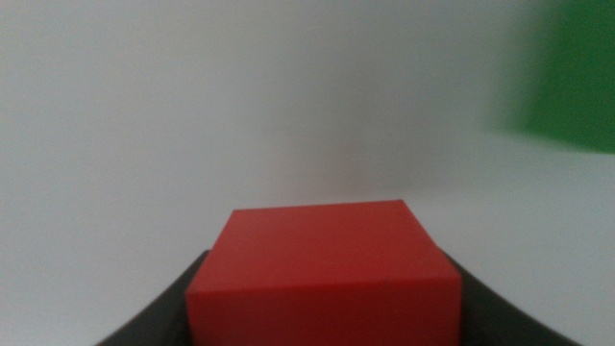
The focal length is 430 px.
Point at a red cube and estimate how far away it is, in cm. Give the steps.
Location: (322, 269)
Edge pixels: (196, 273), (458, 273)
Apparent size = 458 - 196 = 262 px
Real size: about 5.6 cm
Depth = focal length * real size / apparent size = 430 * 5.6 / 262 = 9.2 cm
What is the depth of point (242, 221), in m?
0.128
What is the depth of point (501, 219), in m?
0.177
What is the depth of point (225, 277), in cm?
9.3
